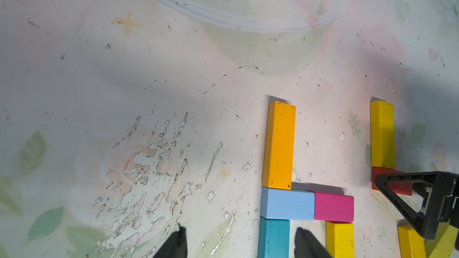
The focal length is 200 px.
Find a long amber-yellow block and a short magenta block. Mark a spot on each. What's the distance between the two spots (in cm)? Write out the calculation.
Long amber-yellow block: at (279, 148), depth: about 21.7 cm
Short magenta block: at (334, 208), depth: about 23.3 cm
Difference in the image plane: about 9.6 cm
Depth difference = 23.3 - 21.7 = 1.6 cm
Total distance = sqrt(difference in the image plane^2 + depth difference^2) = sqrt(9.6^2 + 1.6^2) = 9.7 cm
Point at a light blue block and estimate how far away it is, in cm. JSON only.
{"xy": [289, 205], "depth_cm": 21.3}
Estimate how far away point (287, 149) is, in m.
0.221
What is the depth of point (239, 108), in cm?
22.4
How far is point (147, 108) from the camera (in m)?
0.192
